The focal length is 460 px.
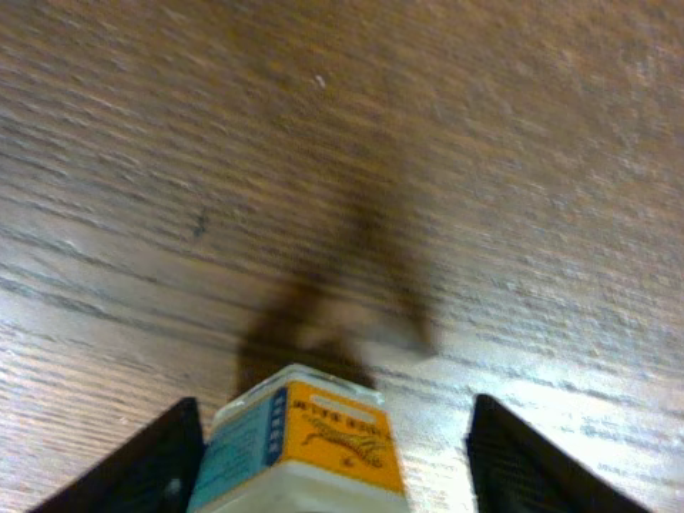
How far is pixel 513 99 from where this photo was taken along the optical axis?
9.1 centimetres

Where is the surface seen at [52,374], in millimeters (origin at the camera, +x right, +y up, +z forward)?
(-66, -27, 104)

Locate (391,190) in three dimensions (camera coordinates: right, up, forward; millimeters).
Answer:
(10, 14, 96)

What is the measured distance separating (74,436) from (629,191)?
13.9cm

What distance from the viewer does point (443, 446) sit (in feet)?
0.39

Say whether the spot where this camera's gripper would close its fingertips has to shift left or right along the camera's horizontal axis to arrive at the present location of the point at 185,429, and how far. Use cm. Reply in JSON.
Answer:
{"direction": "left", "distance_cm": 2.7}

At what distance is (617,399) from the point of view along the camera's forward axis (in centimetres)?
11.6

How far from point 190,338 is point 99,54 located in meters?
0.06

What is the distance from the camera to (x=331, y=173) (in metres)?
0.09

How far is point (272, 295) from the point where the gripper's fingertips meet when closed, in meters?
0.03

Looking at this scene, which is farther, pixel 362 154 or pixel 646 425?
pixel 646 425

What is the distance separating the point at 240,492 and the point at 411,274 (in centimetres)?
5.4

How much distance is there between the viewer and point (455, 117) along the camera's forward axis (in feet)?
0.30

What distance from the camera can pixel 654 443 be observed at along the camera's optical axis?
0.12 metres

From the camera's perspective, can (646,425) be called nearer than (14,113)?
No

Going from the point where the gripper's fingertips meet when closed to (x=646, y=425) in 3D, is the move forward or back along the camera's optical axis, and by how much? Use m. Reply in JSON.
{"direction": "forward", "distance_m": 0.024}

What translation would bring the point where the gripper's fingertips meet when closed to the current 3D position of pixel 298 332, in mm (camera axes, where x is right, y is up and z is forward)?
(-9, 17, 10)

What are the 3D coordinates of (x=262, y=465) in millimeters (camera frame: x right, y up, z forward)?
(-13, -35, 78)

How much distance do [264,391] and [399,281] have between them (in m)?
0.04

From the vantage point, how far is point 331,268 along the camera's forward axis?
0.10 m

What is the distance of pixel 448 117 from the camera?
0.09 metres

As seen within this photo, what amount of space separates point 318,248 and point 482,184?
37mm

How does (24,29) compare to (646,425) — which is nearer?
(24,29)

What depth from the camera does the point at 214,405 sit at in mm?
110

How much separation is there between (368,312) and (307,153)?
0.123 feet
